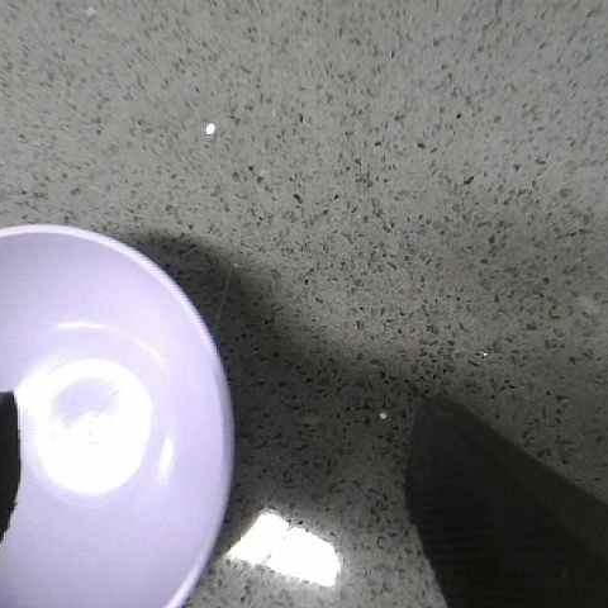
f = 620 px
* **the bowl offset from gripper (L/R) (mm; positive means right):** -58
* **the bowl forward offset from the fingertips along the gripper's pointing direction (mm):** 111
